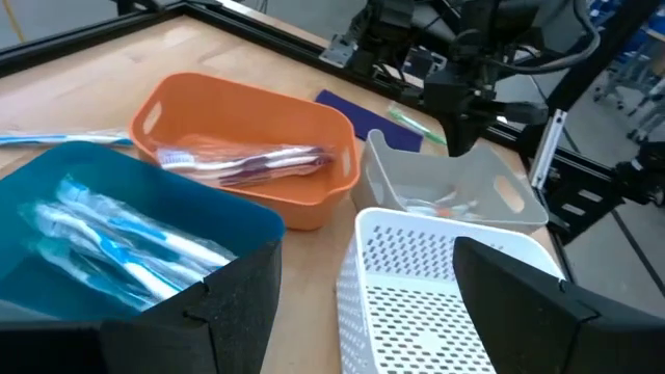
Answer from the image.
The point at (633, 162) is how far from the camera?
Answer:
about 68 cm
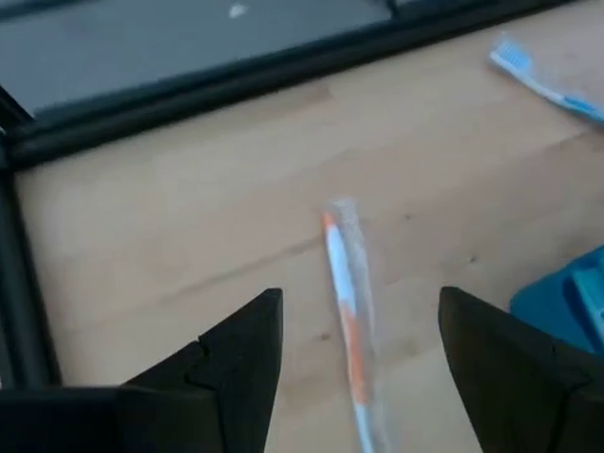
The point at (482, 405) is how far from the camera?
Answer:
about 8 cm
